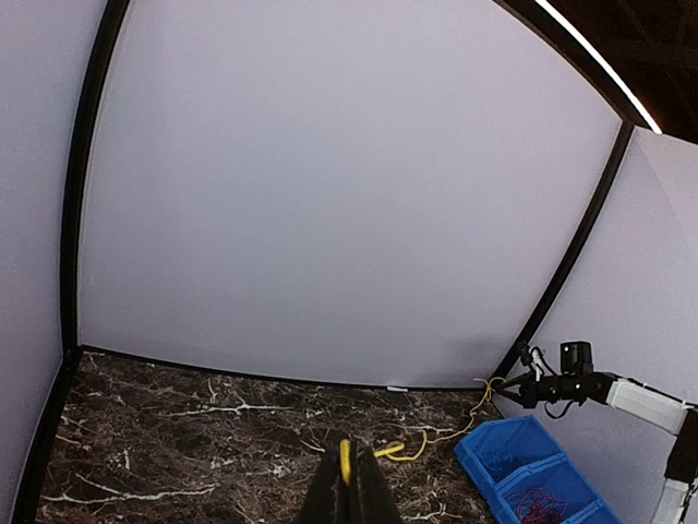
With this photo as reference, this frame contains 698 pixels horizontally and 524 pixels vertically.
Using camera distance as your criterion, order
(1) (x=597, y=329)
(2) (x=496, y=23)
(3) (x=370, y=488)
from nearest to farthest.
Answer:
(3) (x=370, y=488)
(2) (x=496, y=23)
(1) (x=597, y=329)

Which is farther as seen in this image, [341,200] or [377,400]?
[377,400]

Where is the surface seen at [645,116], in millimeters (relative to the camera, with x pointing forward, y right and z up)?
(2696, 3083, 1488)

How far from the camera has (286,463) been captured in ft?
2.018

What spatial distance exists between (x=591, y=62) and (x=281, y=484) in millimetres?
3769

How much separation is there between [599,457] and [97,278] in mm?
1247

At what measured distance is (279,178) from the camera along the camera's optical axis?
2.134 ft

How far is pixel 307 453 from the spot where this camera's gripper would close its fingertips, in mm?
645

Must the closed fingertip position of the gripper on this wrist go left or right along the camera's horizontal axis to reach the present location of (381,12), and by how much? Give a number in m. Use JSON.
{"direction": "right", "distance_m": 0.070}

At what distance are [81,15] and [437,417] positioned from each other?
109.3 centimetres

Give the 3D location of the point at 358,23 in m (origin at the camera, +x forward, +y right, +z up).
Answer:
(0.555, 0.032, 0.414)

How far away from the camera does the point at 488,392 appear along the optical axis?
1.072 m

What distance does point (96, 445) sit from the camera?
0.476m

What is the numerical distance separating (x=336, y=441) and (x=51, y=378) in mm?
596

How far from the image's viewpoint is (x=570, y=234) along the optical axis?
3.094ft

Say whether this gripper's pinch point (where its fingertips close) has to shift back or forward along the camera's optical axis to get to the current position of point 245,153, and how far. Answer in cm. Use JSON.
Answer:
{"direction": "forward", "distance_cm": 52.0}

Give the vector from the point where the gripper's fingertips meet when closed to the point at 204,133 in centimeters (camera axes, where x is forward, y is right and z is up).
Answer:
(48.4, -23.0, 27.2)

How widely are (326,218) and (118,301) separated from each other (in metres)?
0.451

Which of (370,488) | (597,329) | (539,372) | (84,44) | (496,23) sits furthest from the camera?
(597,329)

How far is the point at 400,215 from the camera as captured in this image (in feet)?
2.477

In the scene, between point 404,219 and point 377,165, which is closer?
point 377,165

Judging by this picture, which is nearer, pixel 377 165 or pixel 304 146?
pixel 304 146

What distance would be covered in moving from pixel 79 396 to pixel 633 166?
1.425 m

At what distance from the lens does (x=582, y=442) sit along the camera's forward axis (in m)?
0.784

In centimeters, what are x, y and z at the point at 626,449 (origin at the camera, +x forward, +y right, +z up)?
(66.3, 71.6, -46.2)

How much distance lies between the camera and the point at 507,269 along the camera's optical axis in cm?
91.9

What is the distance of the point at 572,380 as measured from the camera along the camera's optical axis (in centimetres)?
65.9
